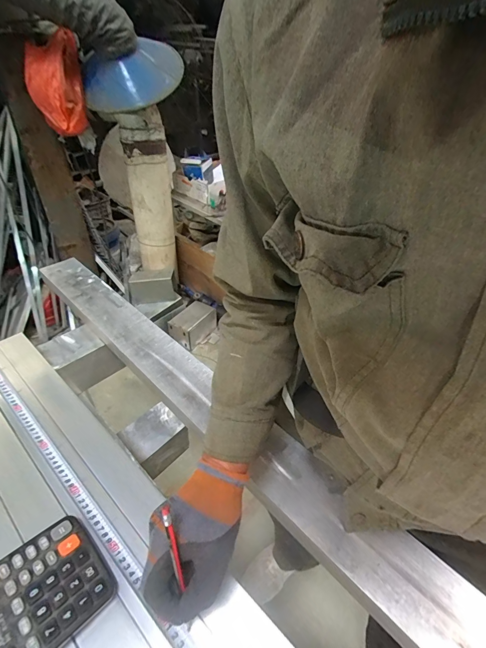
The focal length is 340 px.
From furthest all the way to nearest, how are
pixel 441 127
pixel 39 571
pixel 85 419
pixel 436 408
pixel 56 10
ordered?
1. pixel 56 10
2. pixel 85 419
3. pixel 39 571
4. pixel 436 408
5. pixel 441 127

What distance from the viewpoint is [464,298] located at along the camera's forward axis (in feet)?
0.62

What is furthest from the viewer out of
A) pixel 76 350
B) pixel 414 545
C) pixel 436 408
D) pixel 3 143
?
pixel 3 143

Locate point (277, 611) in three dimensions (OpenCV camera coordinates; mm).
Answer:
(101, 839, 981)

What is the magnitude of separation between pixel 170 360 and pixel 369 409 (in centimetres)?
50.7

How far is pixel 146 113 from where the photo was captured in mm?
1411

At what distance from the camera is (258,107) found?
0.648ft

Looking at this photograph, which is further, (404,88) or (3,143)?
(3,143)

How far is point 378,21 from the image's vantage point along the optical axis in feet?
0.51

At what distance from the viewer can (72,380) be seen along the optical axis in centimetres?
73.9

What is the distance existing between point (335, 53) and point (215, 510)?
0.40 m

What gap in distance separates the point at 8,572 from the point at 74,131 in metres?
1.49

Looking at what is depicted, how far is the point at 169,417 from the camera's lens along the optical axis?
789 mm

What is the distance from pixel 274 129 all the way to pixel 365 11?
6.2 cm

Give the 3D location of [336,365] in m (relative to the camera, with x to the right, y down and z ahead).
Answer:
(0.069, 0.031, 0.248)

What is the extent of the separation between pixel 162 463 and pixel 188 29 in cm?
267.1

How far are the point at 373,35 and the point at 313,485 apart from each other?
1.650 ft

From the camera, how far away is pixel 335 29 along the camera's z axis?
0.16 metres

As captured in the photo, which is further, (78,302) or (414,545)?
(78,302)

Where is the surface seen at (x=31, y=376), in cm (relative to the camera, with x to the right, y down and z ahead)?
(-40.4, 10.1, 64.2)

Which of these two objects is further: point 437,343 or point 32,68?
point 32,68

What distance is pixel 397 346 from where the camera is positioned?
0.23 m

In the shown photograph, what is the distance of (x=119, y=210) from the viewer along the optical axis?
2.65 metres
